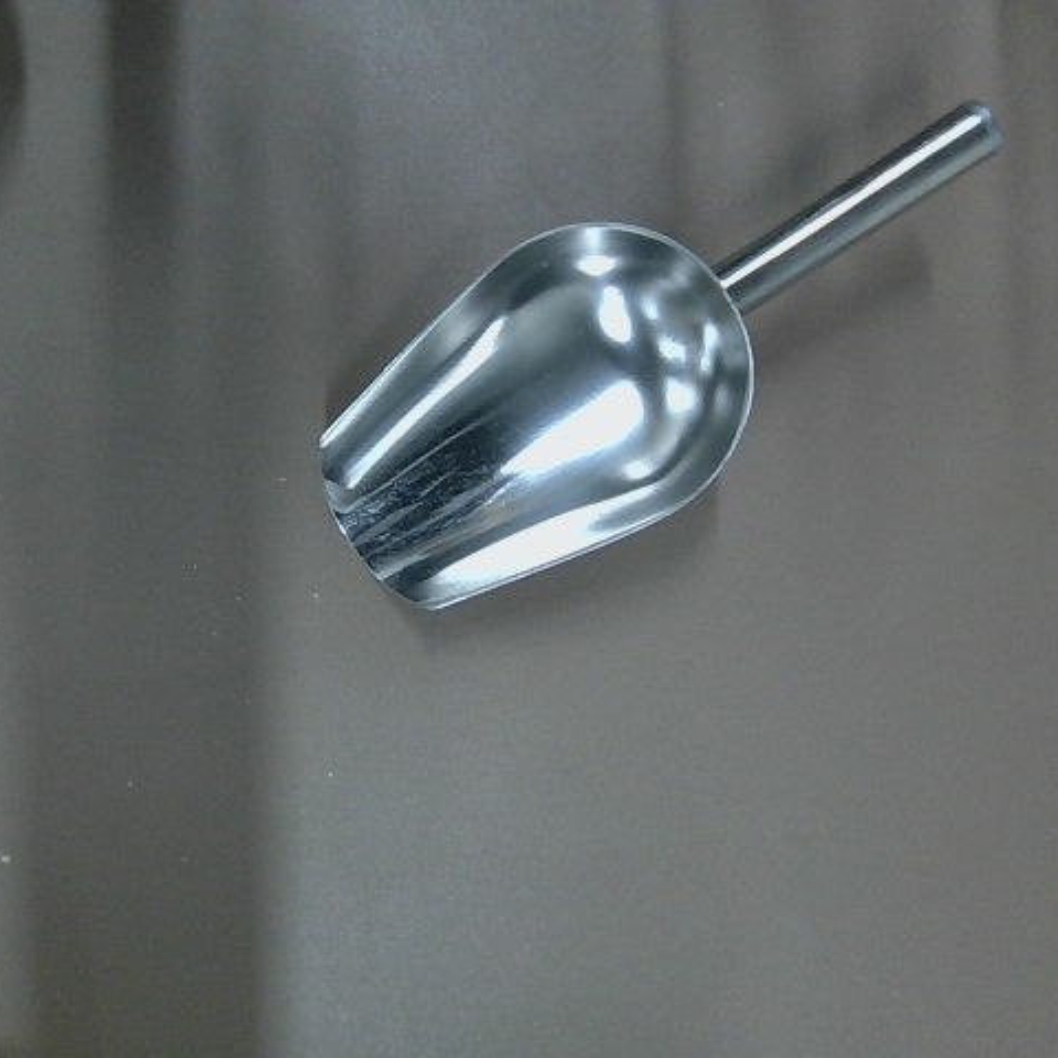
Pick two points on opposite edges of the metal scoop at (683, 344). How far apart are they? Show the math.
True size: about 8.1 cm
Opposite edges: (573, 224), (746, 412)
Size in the image = sqrt((746 - 573)^2 + (412 - 224)^2) = 255 px
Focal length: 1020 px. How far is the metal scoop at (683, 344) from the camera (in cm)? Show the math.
Distance from the camera = focal length * true size / size in the image = 1020 * 8.1 / 255 = 32.4 cm
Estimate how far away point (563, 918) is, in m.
0.361
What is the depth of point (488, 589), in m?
0.346
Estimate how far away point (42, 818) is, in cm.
35.8
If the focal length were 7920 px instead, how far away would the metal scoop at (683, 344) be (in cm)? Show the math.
Distance from the camera = focal length * true size / size in the image = 7920 * 8.1 / 255 = 251.6 cm
